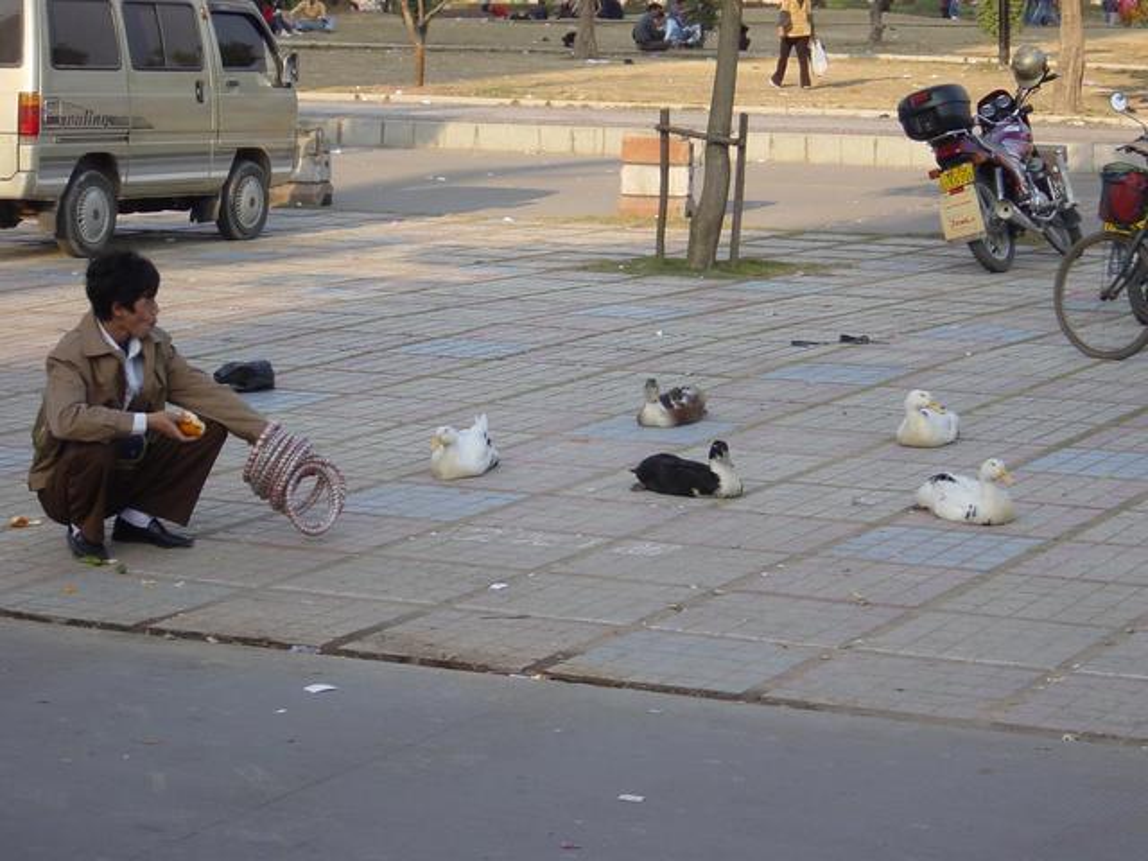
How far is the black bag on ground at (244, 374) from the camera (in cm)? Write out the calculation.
Opposite edges: (213, 378), (275, 375)
Real size ≈ 29.9 cm
Apparent size = √((275 − 213)² + (378 − 375)²) = 62 px
Focal length ≈ 2280 px
Distance from the camera = focal length × real size ÷ apparent size = 2280 × 29.9 ÷ 62 = 1099.5 cm
